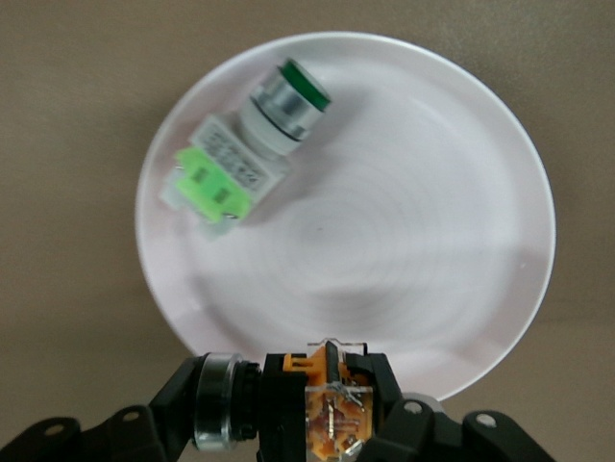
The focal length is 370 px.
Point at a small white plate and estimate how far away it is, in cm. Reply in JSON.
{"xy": [405, 241], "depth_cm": 17.7}
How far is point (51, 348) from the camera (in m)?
0.243
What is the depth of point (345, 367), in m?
0.138
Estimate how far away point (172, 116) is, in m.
0.153
